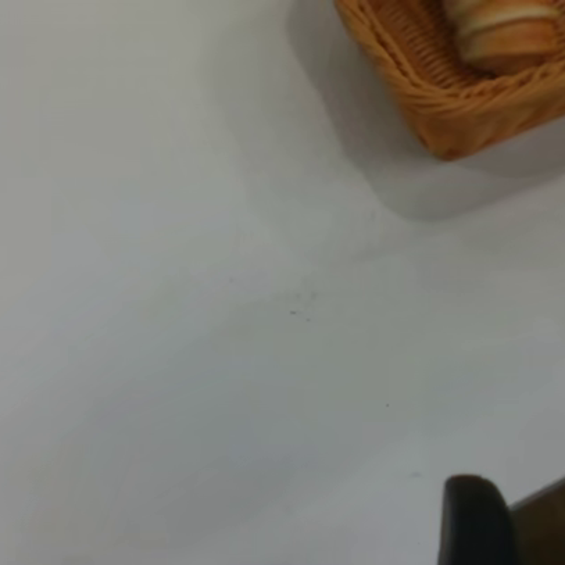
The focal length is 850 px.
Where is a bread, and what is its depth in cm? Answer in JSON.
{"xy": [501, 28], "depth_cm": 50.0}
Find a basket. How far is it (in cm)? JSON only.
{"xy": [526, 104], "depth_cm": 44.5}
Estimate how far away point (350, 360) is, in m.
0.46
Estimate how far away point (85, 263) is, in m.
0.49
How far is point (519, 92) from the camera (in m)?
0.43
